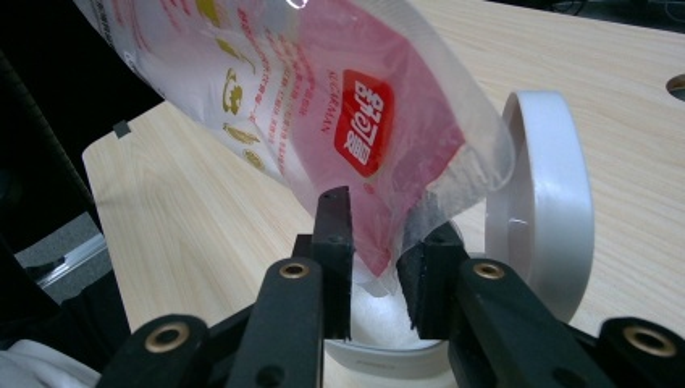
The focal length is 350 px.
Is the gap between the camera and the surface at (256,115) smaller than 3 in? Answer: no
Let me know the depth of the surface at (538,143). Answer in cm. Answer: Maybe 8.7 cm.
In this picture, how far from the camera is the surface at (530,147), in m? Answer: The surface at (530,147) sits about 0.086 m away.
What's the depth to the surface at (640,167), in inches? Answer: It's about 10.9 in away.
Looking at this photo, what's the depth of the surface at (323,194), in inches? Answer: Close to 3.9 in.
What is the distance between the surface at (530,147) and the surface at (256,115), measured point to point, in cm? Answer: I'd say 9.4 cm.
